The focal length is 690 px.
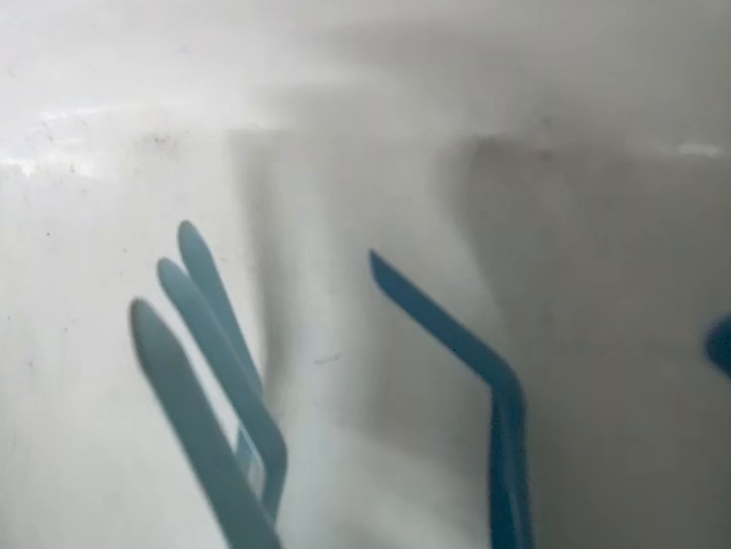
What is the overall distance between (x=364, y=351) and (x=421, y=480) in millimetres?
21

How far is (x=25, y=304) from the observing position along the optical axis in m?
0.195

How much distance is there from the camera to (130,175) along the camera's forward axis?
6.03 inches

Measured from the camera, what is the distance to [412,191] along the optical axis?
11.0cm

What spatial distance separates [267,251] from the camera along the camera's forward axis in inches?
5.12

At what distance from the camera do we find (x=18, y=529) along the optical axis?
213 mm

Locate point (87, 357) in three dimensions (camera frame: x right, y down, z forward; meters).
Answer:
(-0.075, 0.021, 0.175)

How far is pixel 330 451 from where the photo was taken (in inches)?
4.92

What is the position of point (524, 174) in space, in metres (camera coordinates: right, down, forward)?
(0.020, -0.012, 0.100)

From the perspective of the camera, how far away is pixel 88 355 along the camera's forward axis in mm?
174

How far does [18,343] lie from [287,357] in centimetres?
11.7

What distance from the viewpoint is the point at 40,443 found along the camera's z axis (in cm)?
19.7

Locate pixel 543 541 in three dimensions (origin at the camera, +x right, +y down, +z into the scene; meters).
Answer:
(0.023, 0.035, 0.104)

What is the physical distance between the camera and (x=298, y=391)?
0.128m

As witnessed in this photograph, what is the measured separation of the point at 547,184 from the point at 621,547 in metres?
0.045
